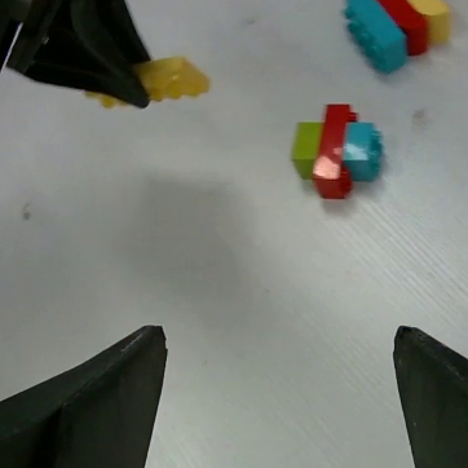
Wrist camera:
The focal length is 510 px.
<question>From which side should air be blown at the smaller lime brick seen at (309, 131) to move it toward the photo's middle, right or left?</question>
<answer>Right.</answer>
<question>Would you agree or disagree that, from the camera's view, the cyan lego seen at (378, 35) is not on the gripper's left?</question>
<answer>Agree.</answer>
